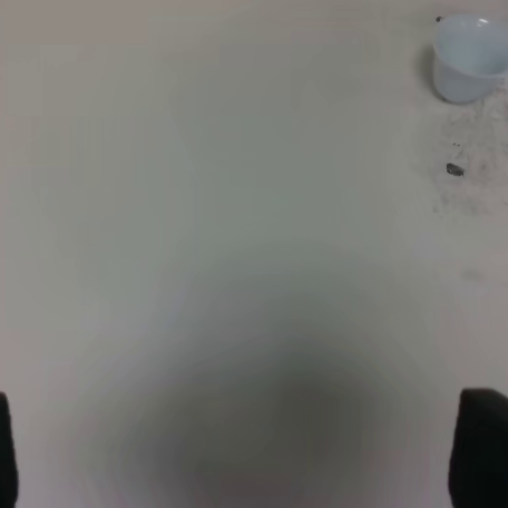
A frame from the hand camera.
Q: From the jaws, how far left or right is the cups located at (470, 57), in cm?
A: It comes to 16.4 cm right.
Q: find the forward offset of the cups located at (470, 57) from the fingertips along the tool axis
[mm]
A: Looks like 370 mm.
